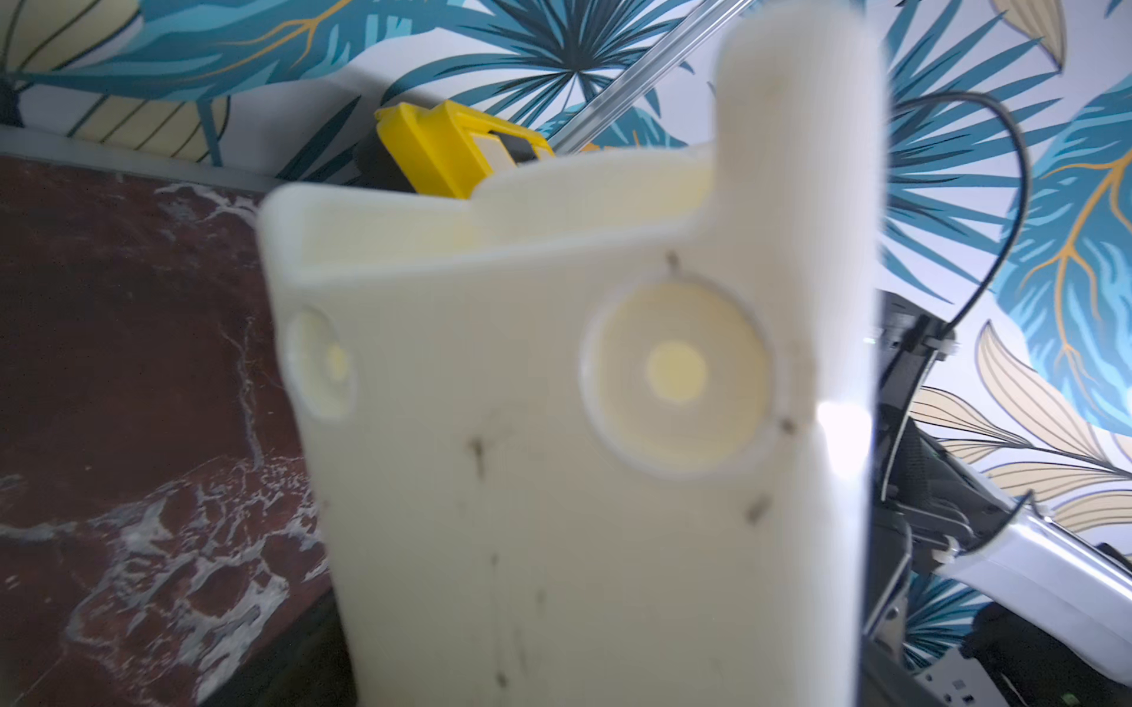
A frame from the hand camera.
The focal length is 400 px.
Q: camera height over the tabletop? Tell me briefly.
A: The camera is at 27.8 centimeters.
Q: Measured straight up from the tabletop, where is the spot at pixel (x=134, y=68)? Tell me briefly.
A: Its height is 4.4 centimeters.
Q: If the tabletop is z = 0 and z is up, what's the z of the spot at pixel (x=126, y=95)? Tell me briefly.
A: Its height is 2.2 centimeters.
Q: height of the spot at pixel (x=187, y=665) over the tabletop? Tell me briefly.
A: It's 0.0 centimeters up.
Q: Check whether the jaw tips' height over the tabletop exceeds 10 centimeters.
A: yes
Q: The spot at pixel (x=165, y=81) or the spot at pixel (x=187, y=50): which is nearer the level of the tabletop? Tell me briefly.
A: It's the spot at pixel (x=165, y=81).
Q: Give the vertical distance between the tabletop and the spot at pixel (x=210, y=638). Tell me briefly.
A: Its height is 0.0 centimeters.
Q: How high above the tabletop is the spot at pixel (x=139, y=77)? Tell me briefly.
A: It's 3.8 centimeters up.
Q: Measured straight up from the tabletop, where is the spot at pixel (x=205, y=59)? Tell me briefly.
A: It's 6.8 centimeters up.
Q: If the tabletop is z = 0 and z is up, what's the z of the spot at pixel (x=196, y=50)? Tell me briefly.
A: It's 7.2 centimeters up.
